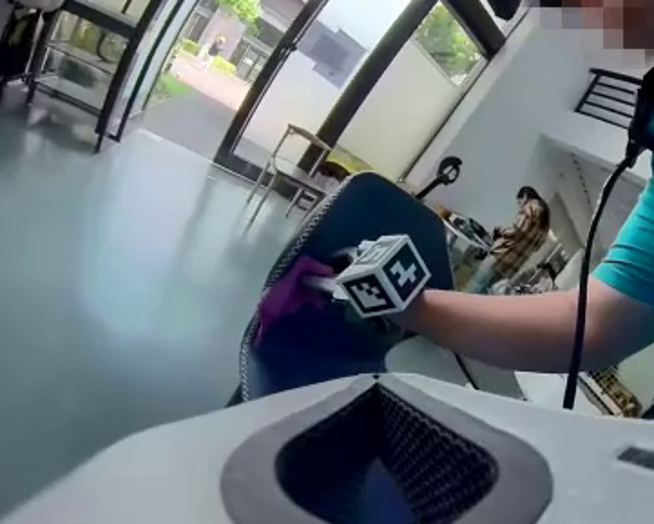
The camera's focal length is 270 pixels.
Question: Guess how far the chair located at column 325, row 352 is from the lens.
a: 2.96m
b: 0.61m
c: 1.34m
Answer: b

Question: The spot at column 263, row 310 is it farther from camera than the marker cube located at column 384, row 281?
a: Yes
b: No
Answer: a

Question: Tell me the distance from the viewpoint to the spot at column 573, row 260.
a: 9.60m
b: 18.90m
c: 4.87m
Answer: c

